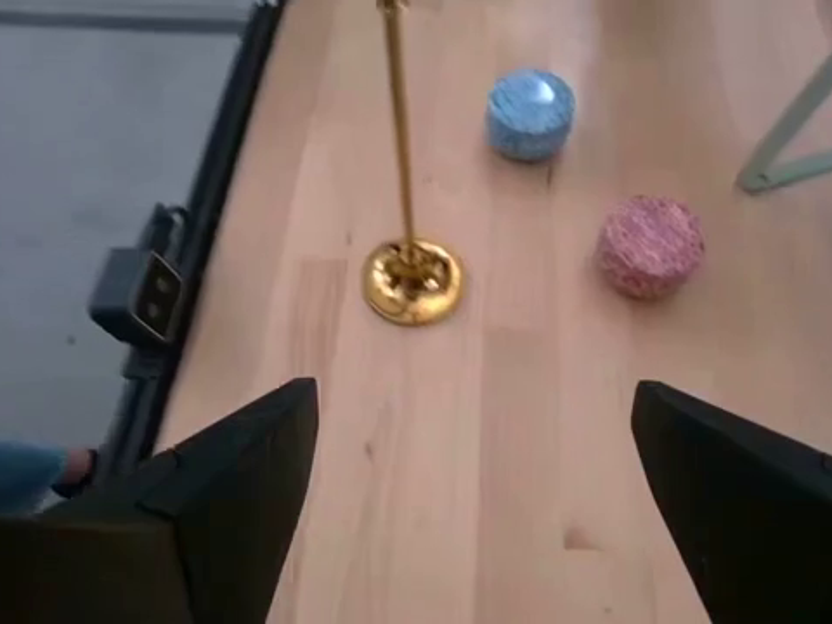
The width of the small blue patterned tin near (529, 110) is 5.9 cm.
